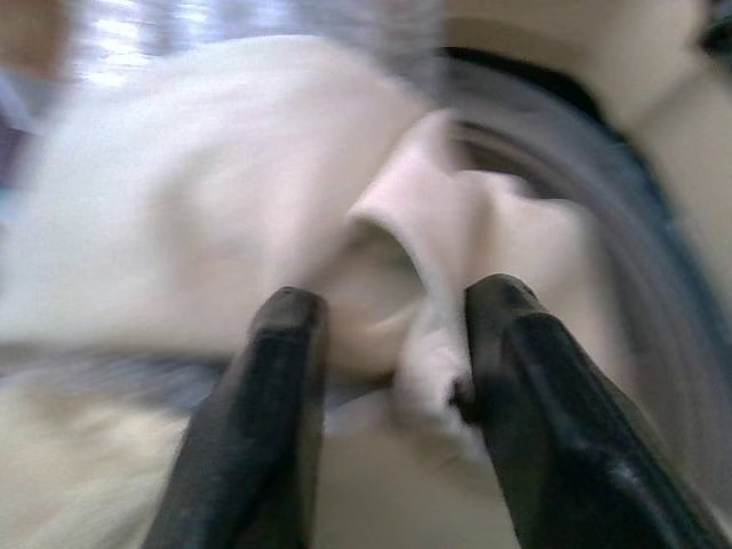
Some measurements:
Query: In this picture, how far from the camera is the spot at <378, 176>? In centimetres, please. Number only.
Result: 10.8
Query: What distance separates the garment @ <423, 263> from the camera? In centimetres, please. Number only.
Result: 8.9
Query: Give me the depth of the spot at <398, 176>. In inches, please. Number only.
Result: 4.1
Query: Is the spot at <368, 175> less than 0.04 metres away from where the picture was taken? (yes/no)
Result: No
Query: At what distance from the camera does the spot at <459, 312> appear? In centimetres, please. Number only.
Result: 8.7
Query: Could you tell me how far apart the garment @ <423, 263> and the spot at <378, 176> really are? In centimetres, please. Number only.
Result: 2.9
